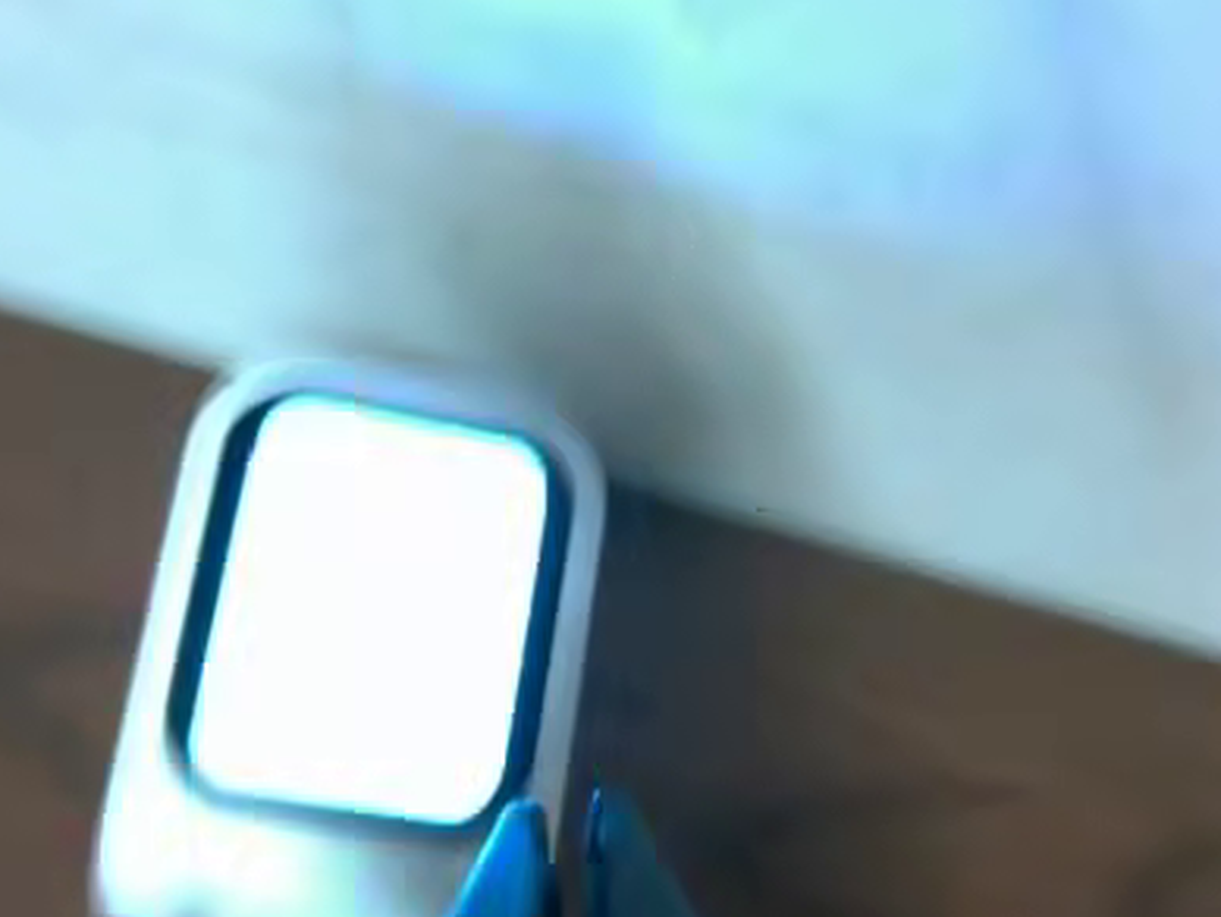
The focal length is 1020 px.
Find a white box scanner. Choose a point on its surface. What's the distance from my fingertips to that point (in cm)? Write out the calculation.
Where the fingertips would meet: pixel (544, 894), depth ≈ 9.5 cm
White box scanner: pixel (356, 676), depth ≈ 20.4 cm
Ahead = object depth − fingertip depth = 20.4 − 9.5 = 10.9 cm
Right of the fingertips ≈ -3.8 cm
Down from the fingertips ≈ -0.4 cm
Total distance = √(ahead² + right² + down²) = √(10.9² + (-3.8)² + (-0.4)²) = 11.6 cm
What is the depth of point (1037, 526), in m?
0.319
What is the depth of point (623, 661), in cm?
30.0
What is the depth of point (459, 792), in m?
0.203
